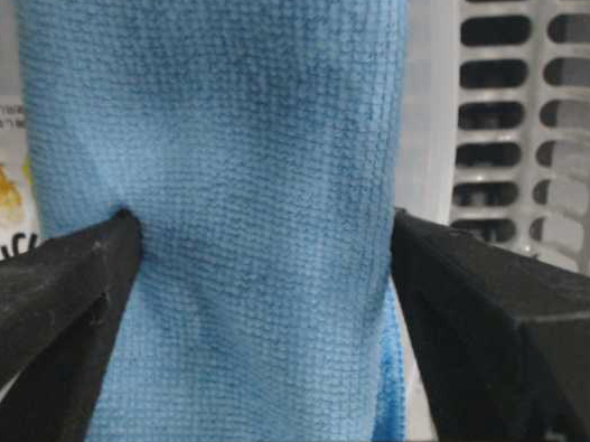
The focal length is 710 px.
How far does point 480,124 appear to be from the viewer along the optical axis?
20.9 centimetres

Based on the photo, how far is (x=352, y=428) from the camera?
0.154 metres

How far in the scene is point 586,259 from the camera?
0.218 m

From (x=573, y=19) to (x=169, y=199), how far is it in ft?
0.407

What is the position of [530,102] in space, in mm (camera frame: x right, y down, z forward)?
(68, -34, 206)

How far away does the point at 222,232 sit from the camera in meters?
0.162

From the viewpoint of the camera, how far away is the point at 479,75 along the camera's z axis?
0.203 metres

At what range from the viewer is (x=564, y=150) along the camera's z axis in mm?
213

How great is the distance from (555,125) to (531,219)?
0.030 metres

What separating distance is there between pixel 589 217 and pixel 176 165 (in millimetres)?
128

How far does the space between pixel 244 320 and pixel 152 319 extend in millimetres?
23

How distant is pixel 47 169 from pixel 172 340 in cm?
5.0

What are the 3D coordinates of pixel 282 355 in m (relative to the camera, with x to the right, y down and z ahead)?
(-0.003, 0.027, 0.145)

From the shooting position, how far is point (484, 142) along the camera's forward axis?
21.0 cm

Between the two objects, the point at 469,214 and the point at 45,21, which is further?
the point at 469,214

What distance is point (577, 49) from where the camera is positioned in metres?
0.202

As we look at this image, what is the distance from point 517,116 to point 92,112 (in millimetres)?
123

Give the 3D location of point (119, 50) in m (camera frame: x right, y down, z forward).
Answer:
(-0.038, -0.037, 0.153)

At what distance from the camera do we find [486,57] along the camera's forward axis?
0.652ft

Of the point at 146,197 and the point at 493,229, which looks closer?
the point at 146,197

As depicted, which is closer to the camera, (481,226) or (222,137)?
(222,137)
